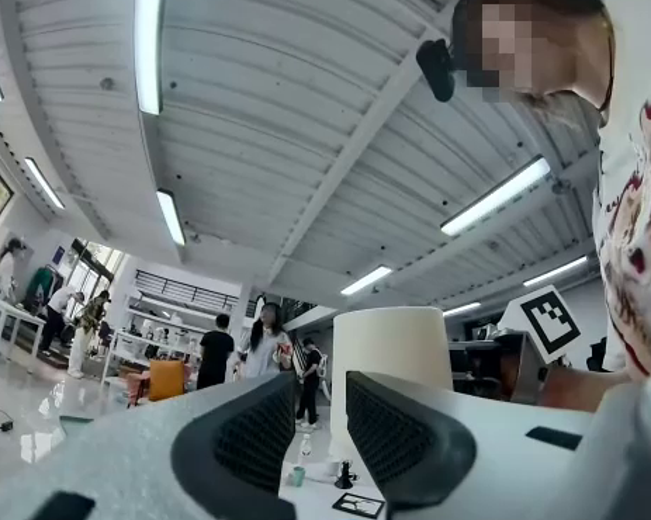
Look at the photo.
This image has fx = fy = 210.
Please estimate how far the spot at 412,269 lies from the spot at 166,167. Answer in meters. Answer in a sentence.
They're about 3.99 metres apart.

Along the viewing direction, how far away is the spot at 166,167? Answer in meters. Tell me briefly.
Depth: 2.10 metres.

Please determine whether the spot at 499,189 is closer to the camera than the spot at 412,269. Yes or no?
yes

